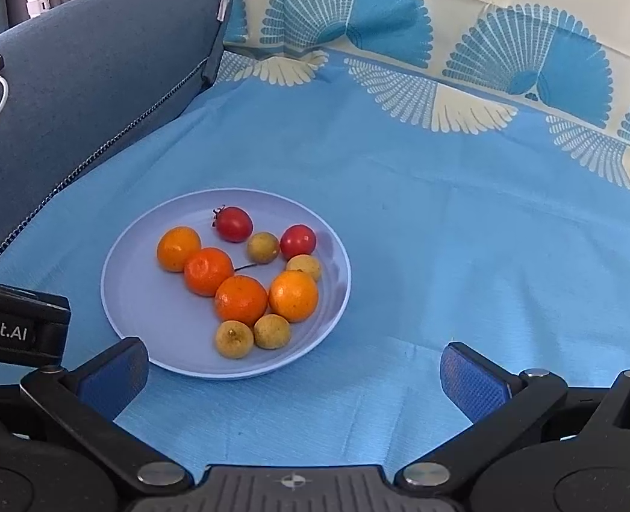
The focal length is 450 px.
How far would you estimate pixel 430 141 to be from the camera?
51.6 centimetres

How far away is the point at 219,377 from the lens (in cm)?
27.0

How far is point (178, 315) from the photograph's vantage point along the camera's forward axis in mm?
324

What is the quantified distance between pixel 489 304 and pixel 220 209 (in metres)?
0.242

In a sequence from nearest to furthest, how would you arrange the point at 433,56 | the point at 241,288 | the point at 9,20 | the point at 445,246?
the point at 241,288 → the point at 445,246 → the point at 433,56 → the point at 9,20

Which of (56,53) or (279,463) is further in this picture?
(56,53)

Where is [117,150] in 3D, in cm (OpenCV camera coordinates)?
(-21.4, -11.3, 44.8)

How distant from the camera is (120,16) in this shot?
435 mm

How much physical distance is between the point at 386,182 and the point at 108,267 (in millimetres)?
282

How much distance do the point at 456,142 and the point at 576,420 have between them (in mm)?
485

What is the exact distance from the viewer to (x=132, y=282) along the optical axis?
334mm

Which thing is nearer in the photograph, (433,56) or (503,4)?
(503,4)

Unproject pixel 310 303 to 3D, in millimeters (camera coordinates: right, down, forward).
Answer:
(-3, 33, 319)

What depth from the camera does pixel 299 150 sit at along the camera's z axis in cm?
48.5

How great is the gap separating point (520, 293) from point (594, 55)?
0.417 metres

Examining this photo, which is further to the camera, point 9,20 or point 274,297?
point 9,20

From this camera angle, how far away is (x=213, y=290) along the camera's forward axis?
0.329 metres

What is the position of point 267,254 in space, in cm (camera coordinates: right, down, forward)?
(-3.8, -0.1, 36.1)

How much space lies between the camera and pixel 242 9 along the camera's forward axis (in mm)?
591

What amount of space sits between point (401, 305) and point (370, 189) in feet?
0.468

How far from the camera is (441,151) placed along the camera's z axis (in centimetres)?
50.2

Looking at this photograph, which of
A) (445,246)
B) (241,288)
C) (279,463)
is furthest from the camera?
(445,246)

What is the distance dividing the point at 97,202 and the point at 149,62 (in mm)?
189
